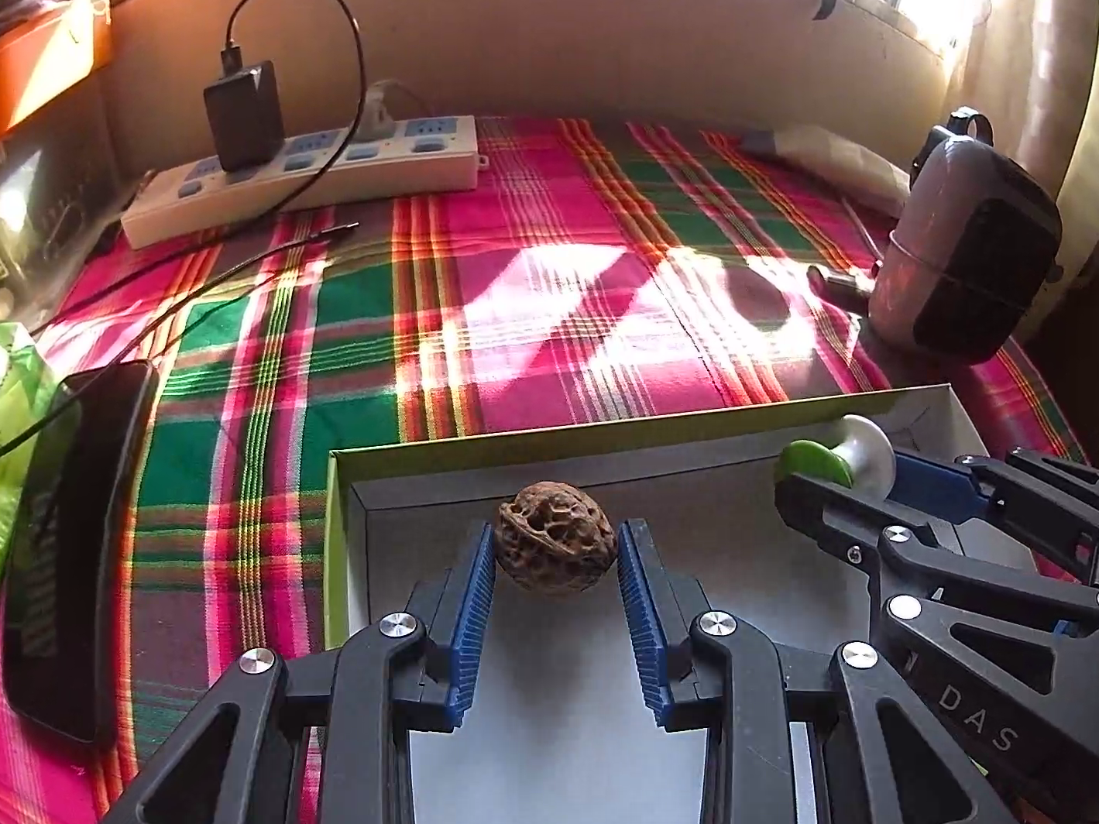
If the brown walnut started tipping sideways toward the spool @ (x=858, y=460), which side of the brown walnut, left or right as the camera sees it, would need a brace?
A) left
B) right
B
When rendering a z-buffer whose values increase with distance from the camera, which has the smaller value, the white power strip or the brown walnut?
A) the brown walnut
B) the white power strip
A
To stack the spool on top of the white power strip, which way across the picture must the spool be moved, right or left?
A) left
B) right
A
Would an on-camera flash light the spool more strongly than the white power strip?
A) yes
B) no
A
